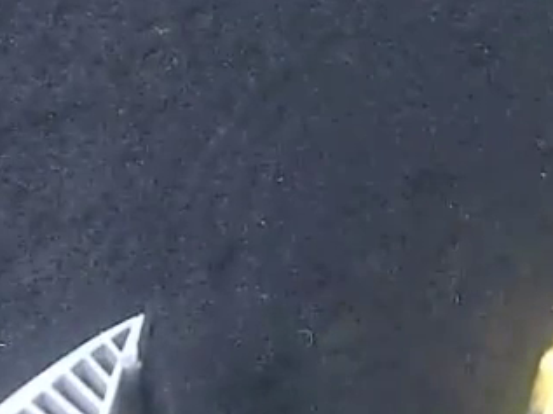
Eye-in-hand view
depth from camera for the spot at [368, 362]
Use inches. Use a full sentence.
The spot at [368, 362] sits 7.0 in from the camera.
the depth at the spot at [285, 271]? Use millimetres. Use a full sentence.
The depth of the spot at [285, 271] is 183 mm.
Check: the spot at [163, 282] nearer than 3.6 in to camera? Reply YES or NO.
NO
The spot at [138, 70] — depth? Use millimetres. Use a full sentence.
In this image, the depth of the spot at [138, 70] is roughly 196 mm.
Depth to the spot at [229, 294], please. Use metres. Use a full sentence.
Along the camera's viewing axis, the spot at [229, 294] is 0.177 m out.
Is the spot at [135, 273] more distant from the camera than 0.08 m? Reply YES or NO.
YES
